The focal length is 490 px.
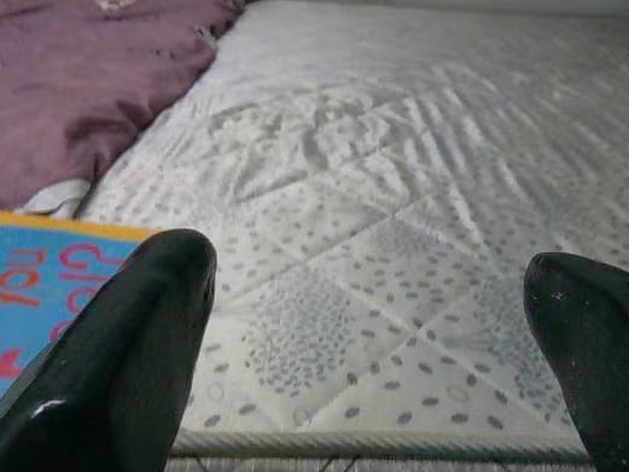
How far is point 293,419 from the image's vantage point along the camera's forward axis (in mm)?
250

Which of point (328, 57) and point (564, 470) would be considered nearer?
point (564, 470)

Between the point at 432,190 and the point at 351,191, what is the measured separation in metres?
0.075

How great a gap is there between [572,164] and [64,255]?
1.584 ft

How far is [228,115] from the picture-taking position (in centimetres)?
59.9

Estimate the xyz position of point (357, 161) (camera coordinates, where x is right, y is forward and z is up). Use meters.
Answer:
(0.044, 0.500, 0.076)

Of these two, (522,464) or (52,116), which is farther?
(52,116)

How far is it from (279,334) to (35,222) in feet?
0.603

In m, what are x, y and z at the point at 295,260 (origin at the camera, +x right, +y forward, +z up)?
(-0.014, 0.359, -0.018)

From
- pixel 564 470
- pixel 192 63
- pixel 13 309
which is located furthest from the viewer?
pixel 192 63

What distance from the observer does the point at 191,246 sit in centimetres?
9.3

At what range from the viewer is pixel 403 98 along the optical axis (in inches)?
26.49

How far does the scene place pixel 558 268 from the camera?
89 mm

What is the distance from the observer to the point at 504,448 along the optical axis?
0.237m

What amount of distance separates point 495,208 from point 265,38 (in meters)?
0.672

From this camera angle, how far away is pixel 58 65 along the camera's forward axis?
660 mm

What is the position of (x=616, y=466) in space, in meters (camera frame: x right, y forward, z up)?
(0.045, 0.070, -0.034)

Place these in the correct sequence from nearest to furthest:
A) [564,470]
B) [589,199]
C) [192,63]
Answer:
[564,470], [589,199], [192,63]

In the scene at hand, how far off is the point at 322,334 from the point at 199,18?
2.607ft

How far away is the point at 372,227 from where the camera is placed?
0.396 meters

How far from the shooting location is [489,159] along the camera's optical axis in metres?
0.512

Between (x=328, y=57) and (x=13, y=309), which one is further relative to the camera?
(x=328, y=57)

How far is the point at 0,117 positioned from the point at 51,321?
12.72 inches
